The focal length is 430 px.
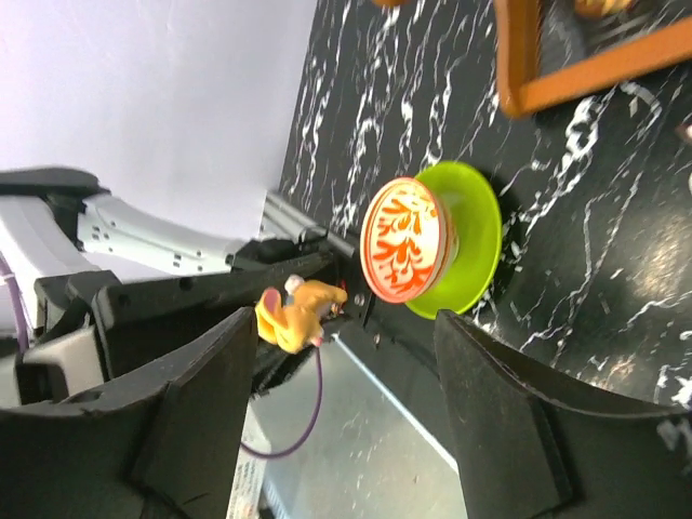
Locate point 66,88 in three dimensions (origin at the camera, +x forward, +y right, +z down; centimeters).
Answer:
(60.7, -41.1, -25.5)

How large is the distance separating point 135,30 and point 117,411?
71.9 centimetres

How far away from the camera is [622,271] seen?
285mm

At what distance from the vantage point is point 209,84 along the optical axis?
0.689 meters

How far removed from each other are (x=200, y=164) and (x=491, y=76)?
1.722 ft

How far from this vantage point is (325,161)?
640 mm

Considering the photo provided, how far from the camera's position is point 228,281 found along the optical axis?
0.774 feet

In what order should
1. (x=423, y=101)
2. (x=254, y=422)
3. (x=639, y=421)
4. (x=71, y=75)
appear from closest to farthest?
(x=639, y=421)
(x=423, y=101)
(x=71, y=75)
(x=254, y=422)

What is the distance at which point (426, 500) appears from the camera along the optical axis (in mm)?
425

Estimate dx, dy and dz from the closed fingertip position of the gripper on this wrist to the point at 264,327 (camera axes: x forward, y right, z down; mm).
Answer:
(61, -41, 12)

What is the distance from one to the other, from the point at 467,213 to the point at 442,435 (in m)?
0.214

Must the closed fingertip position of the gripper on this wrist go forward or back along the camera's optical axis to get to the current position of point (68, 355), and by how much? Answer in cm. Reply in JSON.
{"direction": "forward", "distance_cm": 6.3}

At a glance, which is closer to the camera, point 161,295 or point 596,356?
point 161,295

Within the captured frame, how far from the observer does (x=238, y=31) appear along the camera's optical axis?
67.6 cm

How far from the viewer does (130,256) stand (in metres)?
0.492

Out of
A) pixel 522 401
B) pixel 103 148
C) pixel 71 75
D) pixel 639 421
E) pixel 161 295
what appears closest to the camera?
pixel 639 421

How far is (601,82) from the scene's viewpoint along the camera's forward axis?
27.8 centimetres

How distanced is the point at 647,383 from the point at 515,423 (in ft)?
0.837

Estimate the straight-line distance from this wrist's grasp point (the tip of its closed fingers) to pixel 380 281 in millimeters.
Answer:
277

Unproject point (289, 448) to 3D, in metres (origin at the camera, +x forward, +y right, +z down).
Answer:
(0.693, -0.100, 0.302)

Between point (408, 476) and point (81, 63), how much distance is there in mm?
700

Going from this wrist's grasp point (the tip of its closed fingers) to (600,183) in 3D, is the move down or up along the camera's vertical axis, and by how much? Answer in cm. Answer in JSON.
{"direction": "up", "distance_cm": 7.7}

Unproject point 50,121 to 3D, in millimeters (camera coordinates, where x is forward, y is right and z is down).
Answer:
(614, -441, -209)

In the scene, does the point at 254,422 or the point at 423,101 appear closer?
the point at 423,101

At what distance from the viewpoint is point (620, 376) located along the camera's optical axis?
283mm

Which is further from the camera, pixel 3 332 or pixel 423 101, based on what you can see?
pixel 3 332

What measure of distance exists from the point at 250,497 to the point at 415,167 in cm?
65.7
